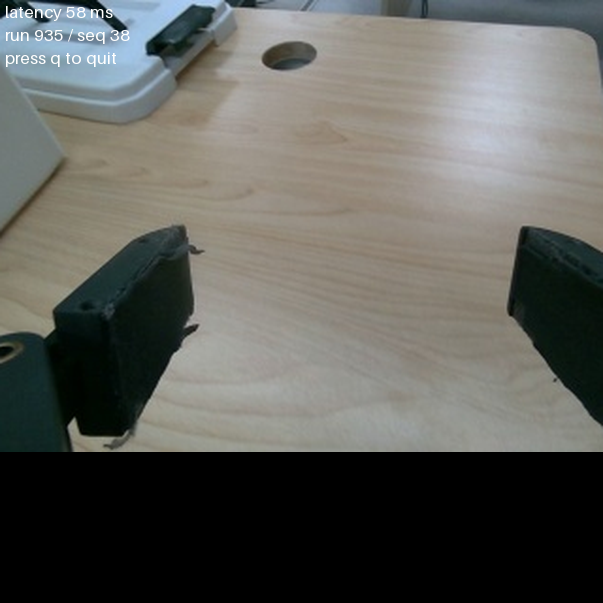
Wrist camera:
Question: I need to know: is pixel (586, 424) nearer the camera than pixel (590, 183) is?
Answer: yep

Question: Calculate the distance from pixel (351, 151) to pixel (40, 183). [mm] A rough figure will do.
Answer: 213

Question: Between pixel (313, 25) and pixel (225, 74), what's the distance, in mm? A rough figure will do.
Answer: 108

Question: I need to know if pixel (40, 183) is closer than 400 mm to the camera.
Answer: yep

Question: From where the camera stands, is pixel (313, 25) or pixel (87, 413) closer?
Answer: pixel (87, 413)

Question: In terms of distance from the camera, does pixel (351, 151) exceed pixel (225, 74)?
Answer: nope

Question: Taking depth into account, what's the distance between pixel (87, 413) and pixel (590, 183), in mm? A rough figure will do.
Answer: 276

